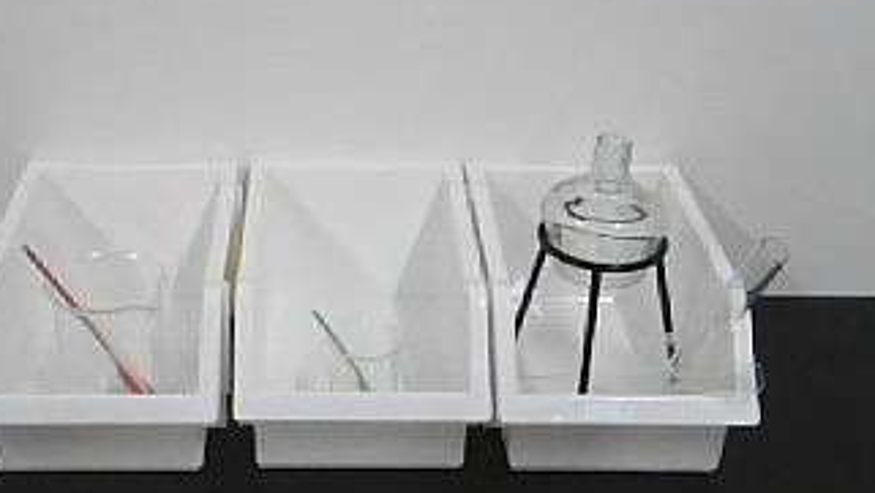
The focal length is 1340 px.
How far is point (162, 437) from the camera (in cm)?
81.3
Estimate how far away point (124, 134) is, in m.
0.971
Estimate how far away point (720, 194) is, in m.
0.991
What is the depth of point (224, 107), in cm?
96.5
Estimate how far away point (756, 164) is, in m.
0.985
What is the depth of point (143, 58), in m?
0.947
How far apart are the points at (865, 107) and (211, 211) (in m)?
0.482
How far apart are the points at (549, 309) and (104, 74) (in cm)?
36.6
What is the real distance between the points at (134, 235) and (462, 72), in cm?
26.7
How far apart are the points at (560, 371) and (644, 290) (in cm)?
10.7
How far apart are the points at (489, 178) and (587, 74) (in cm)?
10.2
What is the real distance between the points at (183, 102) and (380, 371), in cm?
23.8
